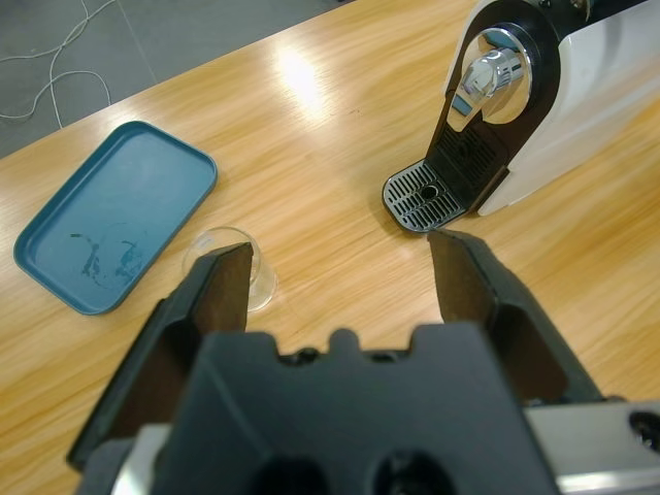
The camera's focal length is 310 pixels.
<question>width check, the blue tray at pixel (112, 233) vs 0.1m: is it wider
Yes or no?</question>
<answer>Yes.</answer>
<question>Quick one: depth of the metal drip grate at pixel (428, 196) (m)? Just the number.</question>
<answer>0.360</answer>
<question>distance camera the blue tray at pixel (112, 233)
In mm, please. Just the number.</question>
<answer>380</answer>
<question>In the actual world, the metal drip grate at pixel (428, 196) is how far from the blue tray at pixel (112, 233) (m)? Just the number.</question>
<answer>0.389</answer>
